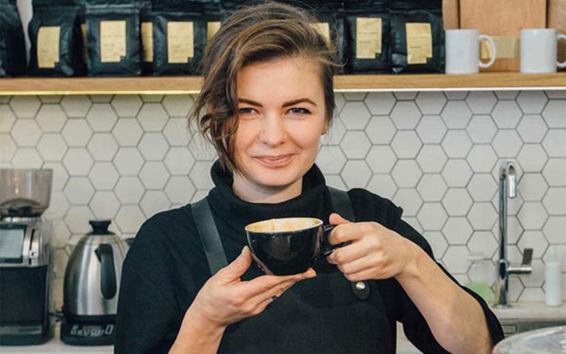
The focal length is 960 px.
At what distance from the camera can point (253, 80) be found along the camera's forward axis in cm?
148

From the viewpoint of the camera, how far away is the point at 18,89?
2639 millimetres

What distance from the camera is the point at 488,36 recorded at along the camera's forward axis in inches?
106

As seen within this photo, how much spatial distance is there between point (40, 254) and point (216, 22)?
786mm

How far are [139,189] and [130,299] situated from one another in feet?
4.54

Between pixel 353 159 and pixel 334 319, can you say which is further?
pixel 353 159

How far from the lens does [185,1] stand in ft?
8.57

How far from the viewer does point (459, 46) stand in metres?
2.59

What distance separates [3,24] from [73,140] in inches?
16.3

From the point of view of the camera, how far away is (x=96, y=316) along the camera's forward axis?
2.58 m

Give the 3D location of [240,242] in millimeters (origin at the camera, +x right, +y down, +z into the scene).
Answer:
(-71, 108, 1594)

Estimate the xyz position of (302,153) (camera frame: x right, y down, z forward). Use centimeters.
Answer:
(3, -4, 151)

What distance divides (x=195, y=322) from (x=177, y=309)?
0.13 meters

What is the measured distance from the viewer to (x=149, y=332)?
1496mm

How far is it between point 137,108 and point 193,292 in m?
1.42

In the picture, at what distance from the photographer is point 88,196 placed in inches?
114

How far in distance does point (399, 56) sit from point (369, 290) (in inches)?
45.3

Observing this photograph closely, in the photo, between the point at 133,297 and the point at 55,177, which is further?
the point at 55,177

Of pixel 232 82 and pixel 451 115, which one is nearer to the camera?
pixel 232 82

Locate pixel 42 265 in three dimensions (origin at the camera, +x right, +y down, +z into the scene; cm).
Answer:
(-65, 24, 261)

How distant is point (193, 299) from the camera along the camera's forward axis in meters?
1.53
